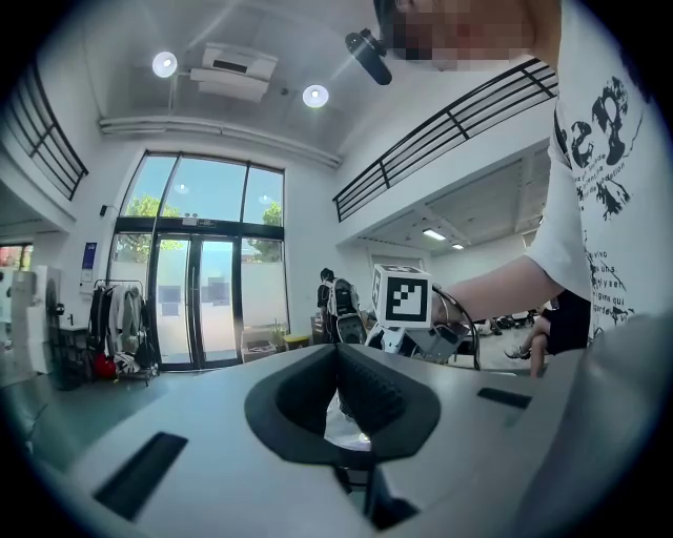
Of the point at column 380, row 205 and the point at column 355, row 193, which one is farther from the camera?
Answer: the point at column 355, row 193
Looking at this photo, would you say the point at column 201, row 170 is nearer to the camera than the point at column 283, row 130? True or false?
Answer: true
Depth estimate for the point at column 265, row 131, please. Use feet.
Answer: approximately 10.9 ft
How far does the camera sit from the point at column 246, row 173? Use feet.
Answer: approximately 12.2 ft
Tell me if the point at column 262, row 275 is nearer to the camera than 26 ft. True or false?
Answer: true
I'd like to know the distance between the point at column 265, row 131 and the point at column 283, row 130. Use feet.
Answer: approximately 2.4 ft
